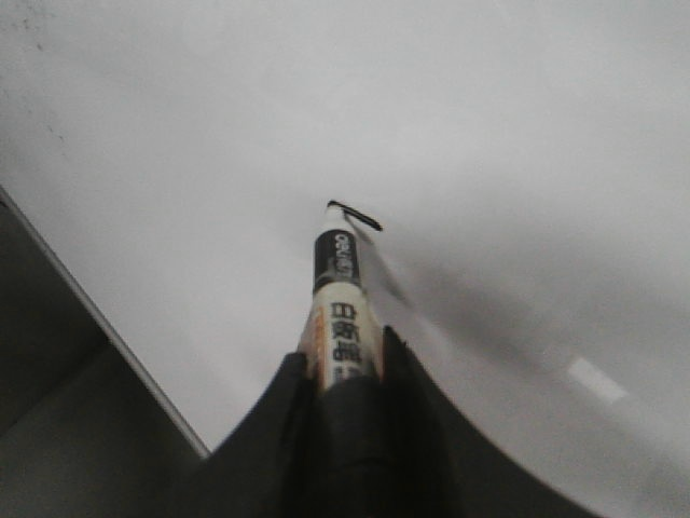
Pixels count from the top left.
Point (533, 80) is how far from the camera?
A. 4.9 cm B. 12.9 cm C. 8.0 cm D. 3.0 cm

B.

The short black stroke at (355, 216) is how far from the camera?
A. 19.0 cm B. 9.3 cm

A.

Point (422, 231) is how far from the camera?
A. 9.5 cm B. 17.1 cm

B.

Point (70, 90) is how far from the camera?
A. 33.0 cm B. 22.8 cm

A.

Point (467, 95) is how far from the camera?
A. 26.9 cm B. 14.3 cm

B.

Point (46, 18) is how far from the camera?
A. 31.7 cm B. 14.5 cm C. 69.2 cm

A.

